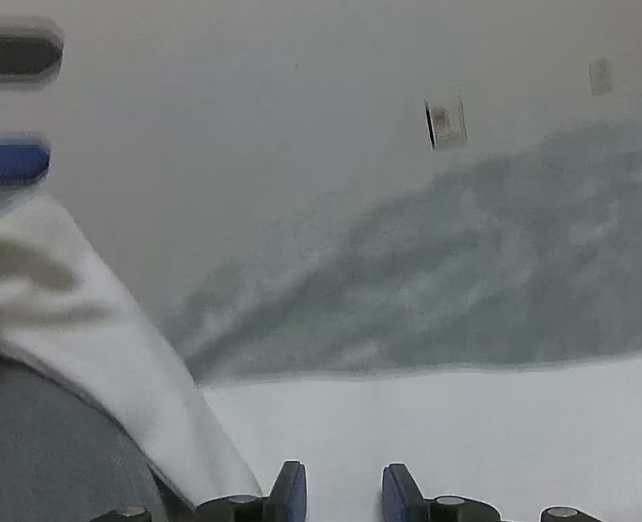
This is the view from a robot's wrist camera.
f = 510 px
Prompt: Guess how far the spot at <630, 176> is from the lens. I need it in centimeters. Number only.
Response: 27.1

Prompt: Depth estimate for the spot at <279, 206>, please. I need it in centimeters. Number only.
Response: 100.2

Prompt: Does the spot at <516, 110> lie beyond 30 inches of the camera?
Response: yes

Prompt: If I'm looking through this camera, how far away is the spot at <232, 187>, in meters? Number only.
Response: 0.954

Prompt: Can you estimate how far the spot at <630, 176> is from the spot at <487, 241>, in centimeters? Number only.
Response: 11.4

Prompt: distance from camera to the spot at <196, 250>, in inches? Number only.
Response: 38.1

